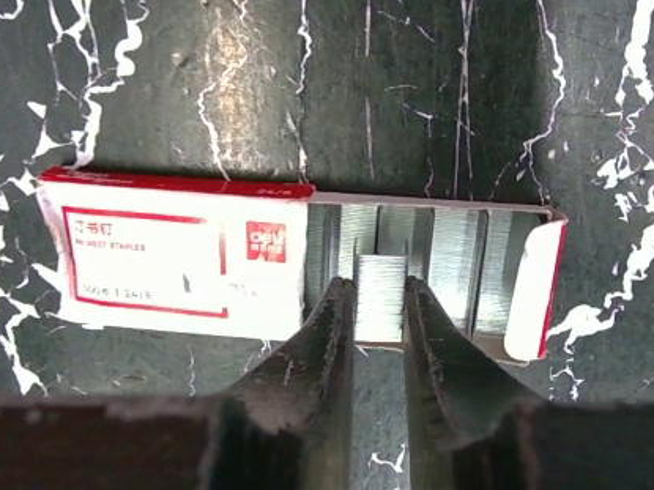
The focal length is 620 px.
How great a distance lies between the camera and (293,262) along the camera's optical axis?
6.01 inches

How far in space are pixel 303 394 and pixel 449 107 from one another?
0.280ft

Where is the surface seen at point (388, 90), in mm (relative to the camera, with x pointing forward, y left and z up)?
(143, -15, 36)

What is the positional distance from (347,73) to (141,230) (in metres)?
0.063

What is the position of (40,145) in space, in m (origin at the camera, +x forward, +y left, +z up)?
(0.165, 0.073, 0.026)

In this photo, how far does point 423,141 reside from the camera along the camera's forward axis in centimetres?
14.6

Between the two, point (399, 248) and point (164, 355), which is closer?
point (399, 248)

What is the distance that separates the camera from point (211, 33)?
14.6 centimetres

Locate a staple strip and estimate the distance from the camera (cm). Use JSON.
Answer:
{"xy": [380, 273], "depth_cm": 15.2}

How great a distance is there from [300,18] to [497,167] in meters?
0.058

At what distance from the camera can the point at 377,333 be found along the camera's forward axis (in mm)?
159

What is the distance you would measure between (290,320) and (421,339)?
6.1 centimetres

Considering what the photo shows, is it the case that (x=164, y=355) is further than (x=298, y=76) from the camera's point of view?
Yes

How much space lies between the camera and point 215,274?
15.7 cm

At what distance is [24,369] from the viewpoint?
19.4cm

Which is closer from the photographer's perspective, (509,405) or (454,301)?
(509,405)

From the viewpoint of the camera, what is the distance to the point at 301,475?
53 mm

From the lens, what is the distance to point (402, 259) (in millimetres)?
150

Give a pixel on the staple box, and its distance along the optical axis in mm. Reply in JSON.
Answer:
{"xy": [148, 252], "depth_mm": 158}
